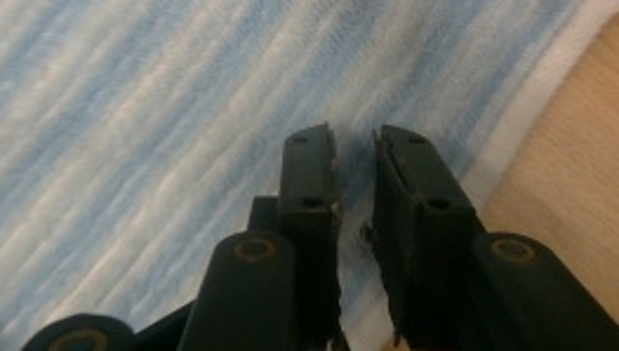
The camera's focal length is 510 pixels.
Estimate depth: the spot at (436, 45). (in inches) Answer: ~4.6 in
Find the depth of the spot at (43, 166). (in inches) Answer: ~4.7 in
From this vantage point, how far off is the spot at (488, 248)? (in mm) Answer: ~71 mm
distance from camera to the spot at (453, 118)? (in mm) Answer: ~116 mm
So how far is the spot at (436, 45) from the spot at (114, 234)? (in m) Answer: ~0.086 m
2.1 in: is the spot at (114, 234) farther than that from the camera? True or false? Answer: true
